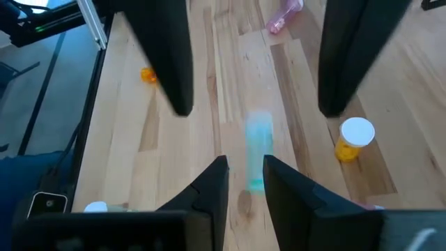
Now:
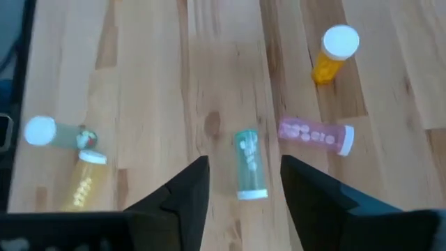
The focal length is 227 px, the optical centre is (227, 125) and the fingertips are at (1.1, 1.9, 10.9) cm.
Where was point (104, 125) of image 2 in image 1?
[145, 202]
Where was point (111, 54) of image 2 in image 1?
[153, 138]
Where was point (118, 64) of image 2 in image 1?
[159, 147]
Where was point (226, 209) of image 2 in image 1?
out of view
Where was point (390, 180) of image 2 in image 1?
out of view
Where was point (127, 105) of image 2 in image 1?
[166, 184]
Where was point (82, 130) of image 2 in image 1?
[126, 208]
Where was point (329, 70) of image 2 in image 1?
[351, 150]
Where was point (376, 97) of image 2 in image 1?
[403, 174]
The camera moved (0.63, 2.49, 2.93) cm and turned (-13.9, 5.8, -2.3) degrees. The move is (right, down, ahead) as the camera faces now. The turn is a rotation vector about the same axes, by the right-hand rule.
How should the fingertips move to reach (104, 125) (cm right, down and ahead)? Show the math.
Match in image 1: (145, 202)
Lens distortion: small, but the parallax is too slight for a reliable depth
Depth ≈ 26.2 cm
Right of the camera = (x − centre x) × depth ÷ focal length = (104 − 227) × 26.2 ÷ 227 = -14.2 cm
Down from the camera = (y − centre y) × depth ÷ focal length = (125 − 125) × 26.2 ÷ 227 = 0.0 cm
Offset = (right, down, depth) − fingertips = (-14.2, 0.0, 26.2) − (1.1, 1.9, 10.9) = (-15.3, -1.9, 15.3) cm
Would the fingertips close on that exact spot? no
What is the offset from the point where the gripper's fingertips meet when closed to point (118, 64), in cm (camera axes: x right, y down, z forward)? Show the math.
Match in image 1: (159, 147)
Lens distortion: small
With the camera's turn undone = (159, 147) rotated by (13.9, -5.8, 2.3) degrees = (133, 88)
Parallax in y = 88 − 64 = 24 px
Pixels from centre = 88 − 125 = -37 px
Depth = (focal length × move down − pixels from centre × move ahead) ÷ parallax = (227 × 2.49 − (-37) × 2.93) ÷ 24 = (565.23 − (-108.41)) ÷ 24 = 673.64 ÷ 24 = 28.1 cm
Right of the camera ≈ -13.6 cm
Down from the camera ≈ -7.6 cm
Offset = (right, down, depth) − fingertips = (-13.6, -7.6, 28.1) − (1.1, 1.9, 10.9) = (-14.7, -9.5, 17.2) cm
Would the fingertips close on that exact spot? no
